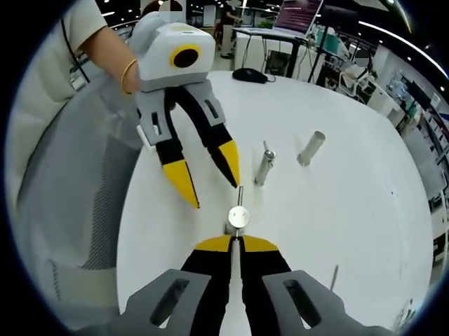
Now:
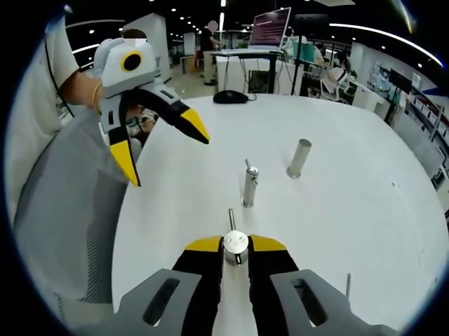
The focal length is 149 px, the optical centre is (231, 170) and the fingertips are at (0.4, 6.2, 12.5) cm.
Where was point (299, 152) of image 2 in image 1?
[312, 142]
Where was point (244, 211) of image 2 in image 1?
[254, 188]
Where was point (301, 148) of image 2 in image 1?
[314, 140]
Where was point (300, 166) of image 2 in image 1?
[311, 155]
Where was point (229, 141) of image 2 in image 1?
[247, 119]
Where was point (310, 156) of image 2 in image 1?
[321, 148]
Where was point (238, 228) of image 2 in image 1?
[244, 205]
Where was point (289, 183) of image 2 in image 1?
[298, 170]
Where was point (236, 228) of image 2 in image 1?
[242, 204]
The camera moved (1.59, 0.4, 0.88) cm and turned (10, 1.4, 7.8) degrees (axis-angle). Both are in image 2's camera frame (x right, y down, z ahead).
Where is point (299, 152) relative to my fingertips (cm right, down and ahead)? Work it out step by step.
Match in image 1: (312, 142)
Lens distortion: too large to triangulate
Depth by eye ≈ 19.3 cm
Right of the camera ≈ 9.6 cm
Down from the camera ≈ -2.6 cm
Offset = (right, down, depth) − fingertips = (9.6, -2.6, 19.3) − (0.4, 6.2, 12.5) = (9.2, -8.8, 6.8) cm
Is that point where the fingertips would close? no
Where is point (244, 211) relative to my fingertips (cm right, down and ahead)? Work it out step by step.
Match in image 1: (254, 188)
Lens distortion: small
Without the rotation = (254, 188) rotated by (-10, -1.4, -7.8) degrees = (255, 212)
Disparity in x = 255 − 244 = 11 px
Pixels from centre = 255 − 231 = 24 px
Depth = (focal length × move right − pixels from centre × move ahead) / disparity = (149 × 1.59 − 24 × 0.88) / 11 = (236.91 − 21.12) / 11 = 215.79 / 11 = 19.6 cm
Right of the camera = (x − centre x) × depth / focal length = (244 − 231) × 19.6 / 149 = 1.7 cm
Down from the camera = (y − centre y) × depth / focal length = (211 − 170) × 19.6 / 149 = 5.4 cm
Offset = (right, down, depth) − fingertips = (1.7, 5.4, 19.6) − (0.4, 6.2, 12.5) = (1.3, -0.8, 7.1) cm
Is that point where the fingertips would close? no
